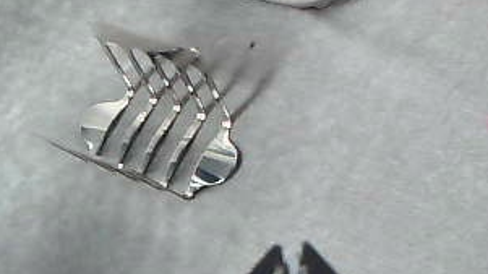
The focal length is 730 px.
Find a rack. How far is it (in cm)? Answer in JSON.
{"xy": [158, 122], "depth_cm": 44.6}
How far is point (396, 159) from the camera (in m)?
0.388
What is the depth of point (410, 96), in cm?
40.3
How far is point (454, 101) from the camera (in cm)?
39.4
